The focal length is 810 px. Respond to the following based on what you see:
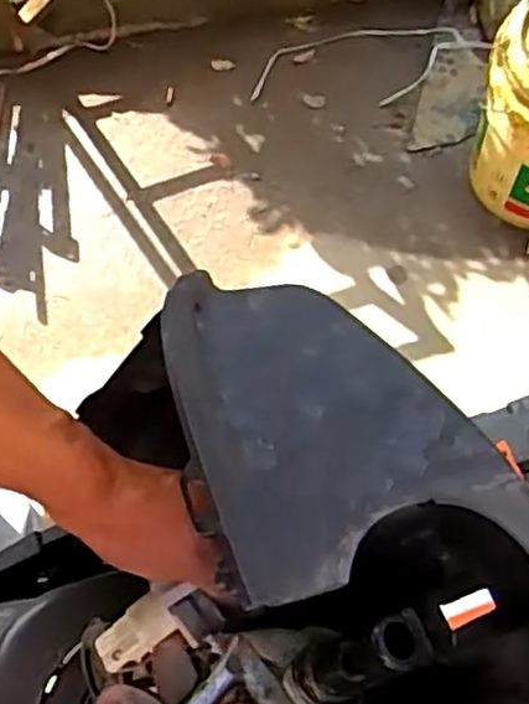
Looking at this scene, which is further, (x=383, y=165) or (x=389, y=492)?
(x=383, y=165)

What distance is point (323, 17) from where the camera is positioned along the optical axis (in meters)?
1.638

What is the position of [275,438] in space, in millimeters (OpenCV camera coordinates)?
(4, 35, 331)

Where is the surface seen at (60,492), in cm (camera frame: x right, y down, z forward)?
(-10.7, 7.3, 41.8)

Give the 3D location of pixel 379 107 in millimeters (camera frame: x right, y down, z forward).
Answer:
(220, -471, 1571)

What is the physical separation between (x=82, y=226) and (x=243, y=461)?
4.237ft

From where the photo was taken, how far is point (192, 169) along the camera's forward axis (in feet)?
5.132

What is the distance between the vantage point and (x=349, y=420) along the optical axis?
351mm

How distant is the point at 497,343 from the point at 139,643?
3.528 ft

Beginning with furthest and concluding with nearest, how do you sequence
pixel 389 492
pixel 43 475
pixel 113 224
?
pixel 113 224
pixel 43 475
pixel 389 492

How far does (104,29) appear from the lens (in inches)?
64.30

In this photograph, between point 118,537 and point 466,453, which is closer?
point 466,453

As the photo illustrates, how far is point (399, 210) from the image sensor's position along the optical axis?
1.511 metres

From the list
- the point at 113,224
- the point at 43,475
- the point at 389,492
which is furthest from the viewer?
the point at 113,224

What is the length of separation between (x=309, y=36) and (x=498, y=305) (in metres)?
0.681

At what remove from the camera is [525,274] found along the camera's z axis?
1439 millimetres

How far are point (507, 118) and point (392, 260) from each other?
323mm

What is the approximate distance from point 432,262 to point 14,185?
824mm

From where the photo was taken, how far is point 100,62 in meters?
1.668

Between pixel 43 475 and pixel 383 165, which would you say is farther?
pixel 383 165

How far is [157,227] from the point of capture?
154.3cm

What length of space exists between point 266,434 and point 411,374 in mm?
85

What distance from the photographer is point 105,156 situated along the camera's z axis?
1.601 m
